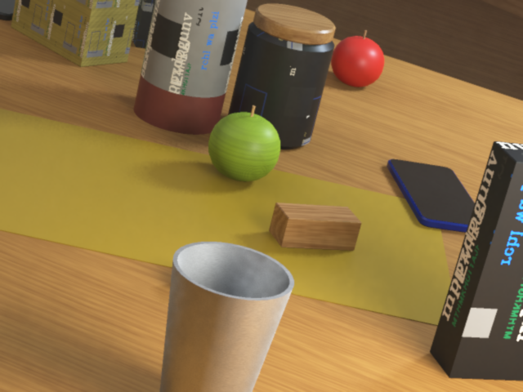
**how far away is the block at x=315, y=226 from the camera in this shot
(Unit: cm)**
131 centimeters

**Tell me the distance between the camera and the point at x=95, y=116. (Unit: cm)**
150 centimeters

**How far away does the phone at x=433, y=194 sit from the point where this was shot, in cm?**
149 centimeters

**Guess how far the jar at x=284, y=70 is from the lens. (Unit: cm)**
149 centimeters

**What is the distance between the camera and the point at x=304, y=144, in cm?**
154 centimeters

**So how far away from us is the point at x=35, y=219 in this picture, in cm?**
125 centimeters

